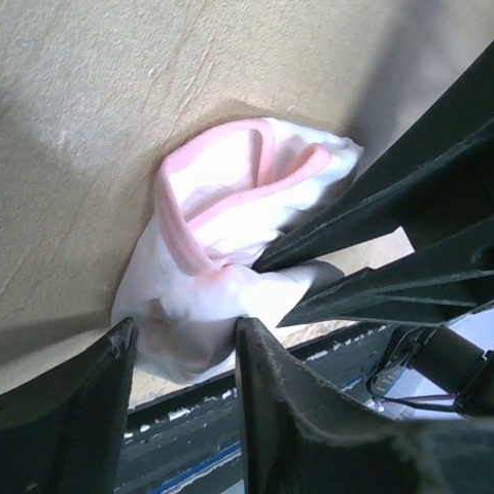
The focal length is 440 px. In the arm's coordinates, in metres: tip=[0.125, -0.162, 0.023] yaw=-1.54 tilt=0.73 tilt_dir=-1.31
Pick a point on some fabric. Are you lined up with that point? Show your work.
Fabric: at (263, 169)
Going straight down, the gripper lands at: (194, 326)
Gap right in the image ≈ 0.043 m
Gap up in the image ≈ 0.039 m
Image right, in the arm's axes = (cos(yaw), sin(yaw)) = (cos(-1.54), sin(-1.54)) = (0.031, -1.000)
Image up, in the arm's axes = (-sin(yaw), cos(yaw)) = (1.000, 0.031)
Move = gap right * image right + gap up * image up = 0.043 * (0.031, -1.000) + 0.039 * (1.000, 0.031) = (0.040, -0.042) m
New position = tip + move = (0.125, -0.162) + (0.040, -0.042) = (0.165, -0.204) m
Length of the move = sqrt(0.040^2 + (-0.042)^2) = 0.058 m
Lined up (within 0.02 m)? 0.058 >= 0.02, so no
